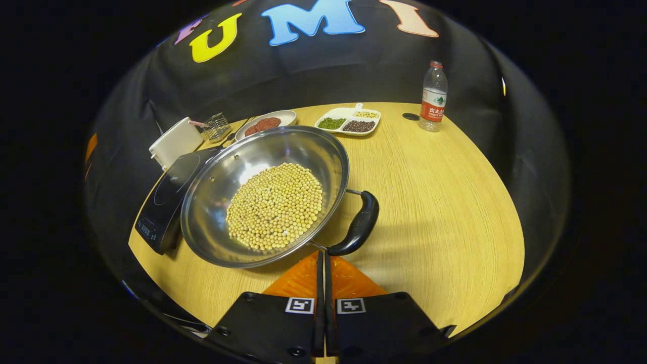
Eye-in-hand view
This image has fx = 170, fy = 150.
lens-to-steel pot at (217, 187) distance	26.1 cm
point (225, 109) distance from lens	61.8 cm
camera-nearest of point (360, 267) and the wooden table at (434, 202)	Point (360, 267)
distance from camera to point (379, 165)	28.2 cm
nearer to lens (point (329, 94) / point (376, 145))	Point (376, 145)
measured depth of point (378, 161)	29.2 cm
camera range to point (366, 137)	36.0 cm
